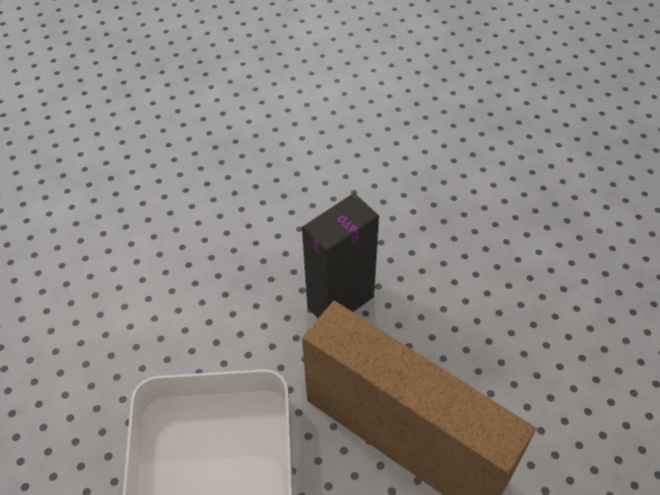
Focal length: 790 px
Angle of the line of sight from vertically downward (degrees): 35
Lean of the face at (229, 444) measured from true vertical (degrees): 90
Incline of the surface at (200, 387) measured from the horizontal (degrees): 90
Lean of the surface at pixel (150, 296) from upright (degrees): 90
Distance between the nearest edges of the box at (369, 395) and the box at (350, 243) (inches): 1.6
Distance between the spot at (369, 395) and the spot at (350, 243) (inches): 5.3
